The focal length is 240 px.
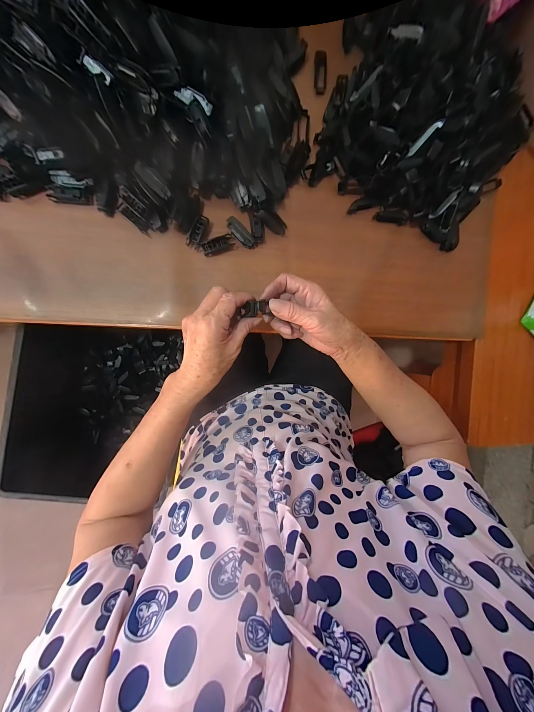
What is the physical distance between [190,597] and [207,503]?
3.07 inches

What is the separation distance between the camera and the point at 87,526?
0.275m

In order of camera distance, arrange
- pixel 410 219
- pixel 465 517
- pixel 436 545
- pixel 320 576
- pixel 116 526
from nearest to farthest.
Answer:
pixel 320 576 → pixel 436 545 → pixel 465 517 → pixel 116 526 → pixel 410 219

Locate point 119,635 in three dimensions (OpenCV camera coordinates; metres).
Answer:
(-0.107, 0.203, 0.174)

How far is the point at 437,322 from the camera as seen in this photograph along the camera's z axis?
449 mm

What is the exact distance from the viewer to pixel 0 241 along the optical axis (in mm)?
320

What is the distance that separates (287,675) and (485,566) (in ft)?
0.558

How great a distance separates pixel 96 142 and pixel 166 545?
463 millimetres

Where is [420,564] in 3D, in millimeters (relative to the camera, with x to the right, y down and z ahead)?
(127, 173, 199)

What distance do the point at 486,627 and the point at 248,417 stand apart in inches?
11.45

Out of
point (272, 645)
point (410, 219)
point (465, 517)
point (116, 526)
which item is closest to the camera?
point (272, 645)

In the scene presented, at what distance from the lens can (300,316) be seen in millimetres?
273

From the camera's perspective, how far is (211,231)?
1.188ft

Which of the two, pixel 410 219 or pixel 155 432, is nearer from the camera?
pixel 155 432

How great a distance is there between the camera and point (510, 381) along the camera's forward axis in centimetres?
46.6

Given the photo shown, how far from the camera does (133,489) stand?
28.8cm

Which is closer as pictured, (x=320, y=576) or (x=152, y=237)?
(x=320, y=576)

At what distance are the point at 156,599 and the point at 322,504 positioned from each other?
16.2 cm

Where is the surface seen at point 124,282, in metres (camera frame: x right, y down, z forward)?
(-0.210, -0.108, 0.354)

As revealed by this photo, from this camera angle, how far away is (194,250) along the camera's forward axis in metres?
0.357

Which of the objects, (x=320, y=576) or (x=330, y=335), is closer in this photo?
(x=320, y=576)

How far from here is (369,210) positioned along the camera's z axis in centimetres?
39.6

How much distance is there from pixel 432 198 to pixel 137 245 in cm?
46.9
